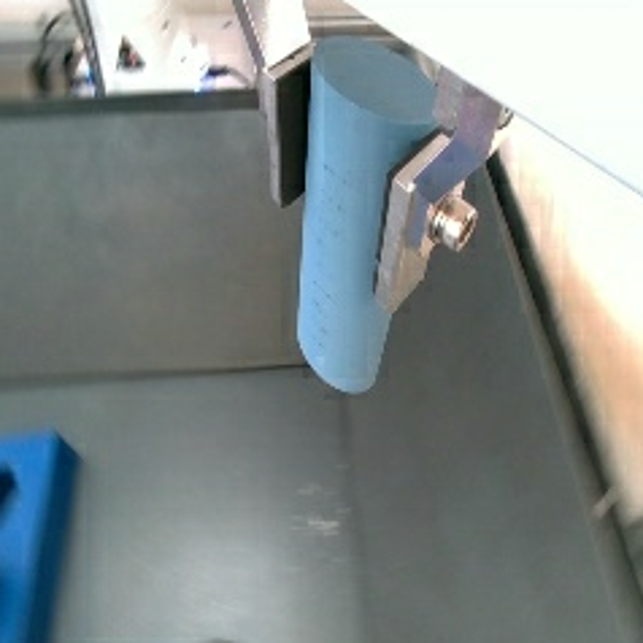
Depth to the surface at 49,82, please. I'd say 69.0 cm.
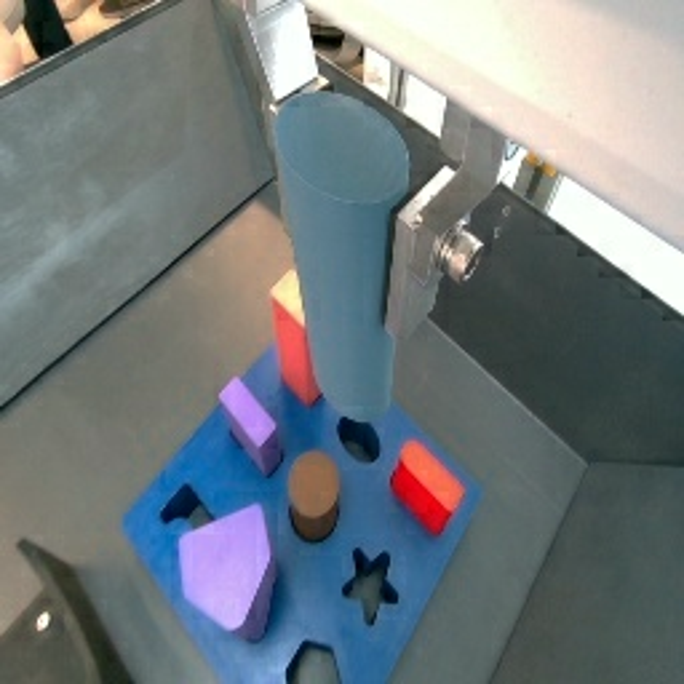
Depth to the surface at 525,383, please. I'd say 45.5 cm.
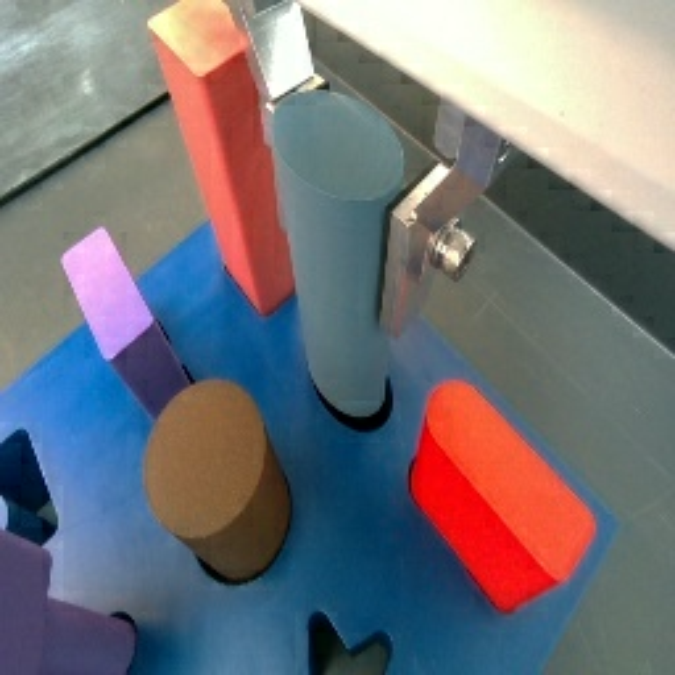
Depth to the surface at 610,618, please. I'd say 19.0 cm.
